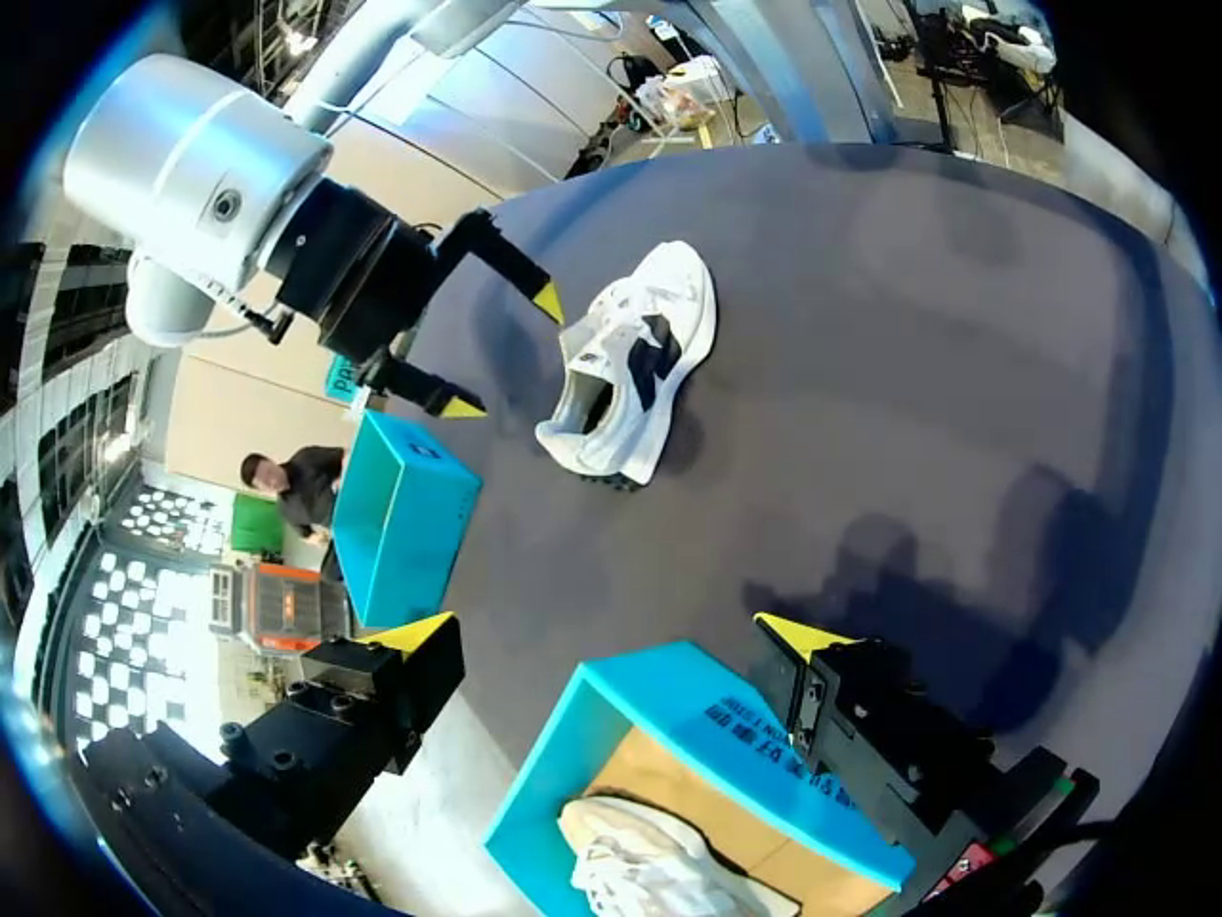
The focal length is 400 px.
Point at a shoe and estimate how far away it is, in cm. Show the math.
Location: (646, 333)
Opposite edges: (567, 329), (683, 383)
Apparent span = √((683 - 567)² + (383 - 329)²) = 128 px
True span ≈ 13.1 cm
Distance from the camera = focal length × true span / apparent span = 400 × 13.1 / 128 = 40.9 cm
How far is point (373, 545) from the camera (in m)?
0.797
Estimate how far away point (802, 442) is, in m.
0.331
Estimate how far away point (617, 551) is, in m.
0.433
